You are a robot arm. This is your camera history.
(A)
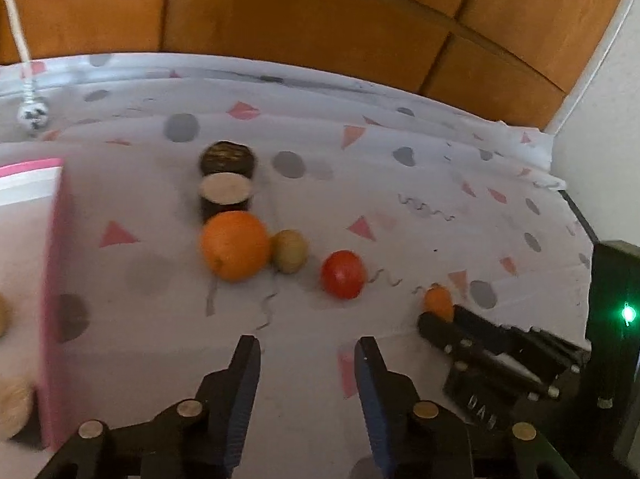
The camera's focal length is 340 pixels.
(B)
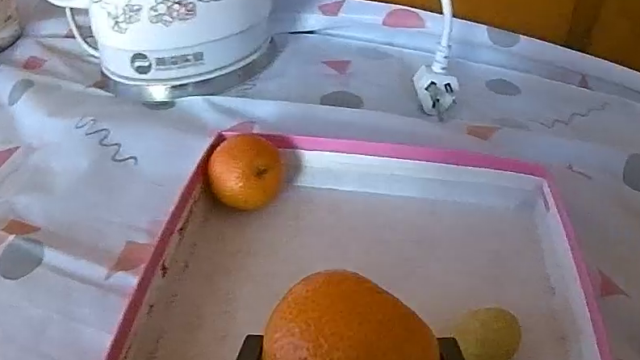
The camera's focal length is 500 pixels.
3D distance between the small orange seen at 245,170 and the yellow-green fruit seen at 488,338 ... 14 cm
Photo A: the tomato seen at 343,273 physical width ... 3 cm
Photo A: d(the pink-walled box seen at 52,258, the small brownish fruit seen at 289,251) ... 14 cm
